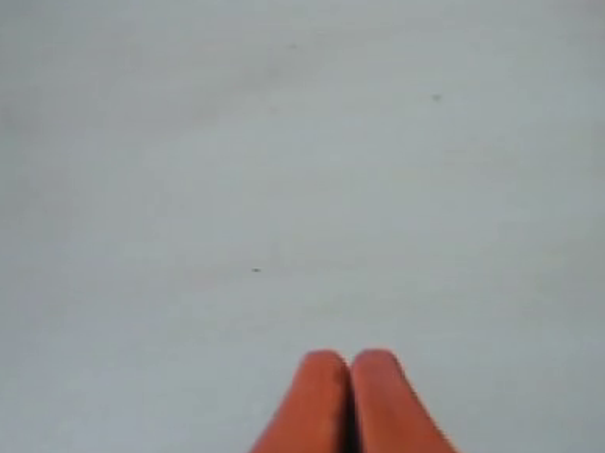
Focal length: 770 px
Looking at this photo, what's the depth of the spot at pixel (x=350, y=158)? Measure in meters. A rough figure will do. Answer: 0.42 meters
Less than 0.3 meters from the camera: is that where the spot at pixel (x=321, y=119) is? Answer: nope
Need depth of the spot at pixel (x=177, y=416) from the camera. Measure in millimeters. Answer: 362 millimeters
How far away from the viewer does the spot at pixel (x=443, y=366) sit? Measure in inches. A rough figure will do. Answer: 14 inches
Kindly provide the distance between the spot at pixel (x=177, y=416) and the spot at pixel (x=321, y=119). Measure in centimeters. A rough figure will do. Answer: 18 centimeters
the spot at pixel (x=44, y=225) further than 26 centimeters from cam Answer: yep
